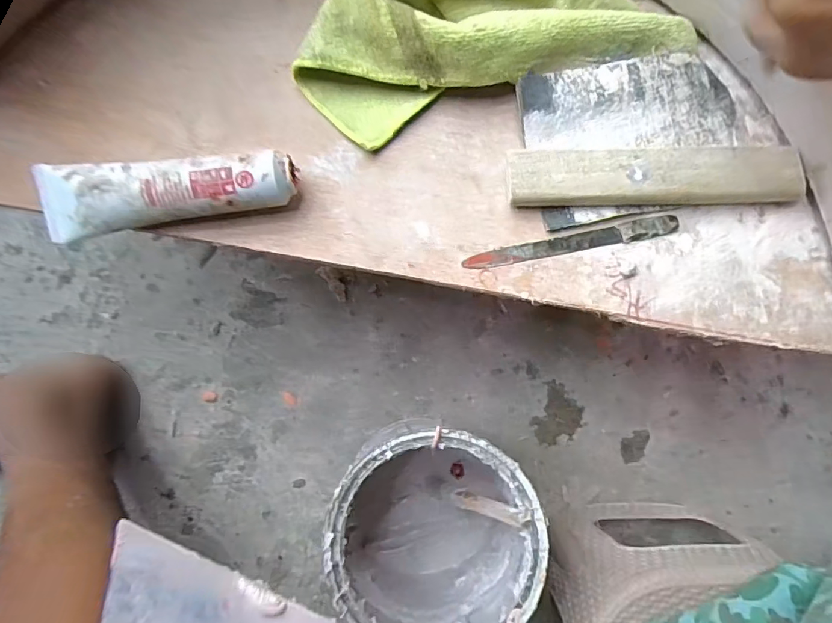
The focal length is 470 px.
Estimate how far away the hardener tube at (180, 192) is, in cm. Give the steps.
Edge pixels: (40, 204), (296, 189)
Real size parallel to the image plane ~ 17.0 cm
Apparent size = sqrt((296 - 40)**2 + (204 - 189)**2) = 256 px
Distance = focal length * real size / apparent size = 470 * 17.0 / 256 = 31.2 cm
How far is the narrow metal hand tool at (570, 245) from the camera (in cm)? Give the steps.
Edge pixels: (461, 264), (678, 221)
Real size parallel to the image plane ~ 15.2 cm
Apparent size = sqrt((678 - 461)**2 + (264 - 221)**2) = 221 px
Distance = focal length * real size / apparent size = 470 * 15.2 / 221 = 32.3 cm
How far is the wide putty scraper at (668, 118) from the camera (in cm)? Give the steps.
Edge pixels: (526, 149), (760, 97)
Real size parallel to the image plane ~ 16.8 cm
Apparent size = sqrt((760 - 526)**2 + (149 - 97)**2) = 240 px
Distance = focal length * real size / apparent size = 470 * 16.8 / 240 = 32.9 cm
